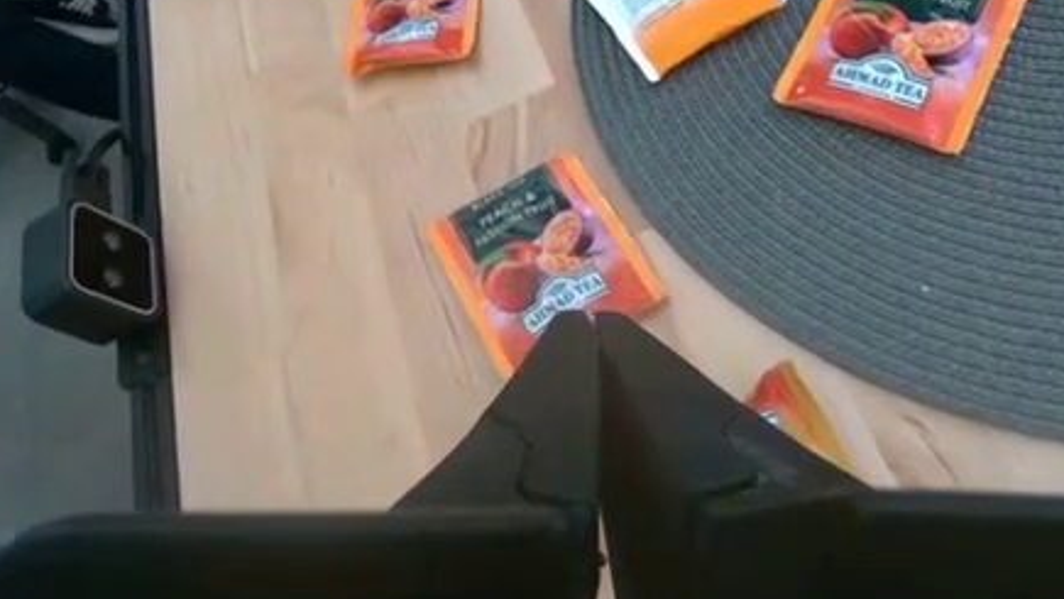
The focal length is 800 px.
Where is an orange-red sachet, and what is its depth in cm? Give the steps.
Location: (901, 47)
Opposite edges: (815, 11), (998, 65)
Apparent span = √((998 - 815)² + (65 - 11)²) = 191 px
Actual span ≈ 6.5 cm
Depth = focal length · actual span / apparent span = 800 · 6.5 / 191 = 27.2 cm
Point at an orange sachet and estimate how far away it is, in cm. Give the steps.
Location: (541, 257)
Opposite edges: (466, 306), (621, 222)
Apparent span = √((621 - 466)² + (306 - 222)²) = 176 px
Actual span ≈ 6.5 cm
Depth = focal length · actual span / apparent span = 800 · 6.5 / 176 = 29.5 cm
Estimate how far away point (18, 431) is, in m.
1.423
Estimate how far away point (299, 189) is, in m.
0.352
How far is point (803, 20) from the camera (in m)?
0.303
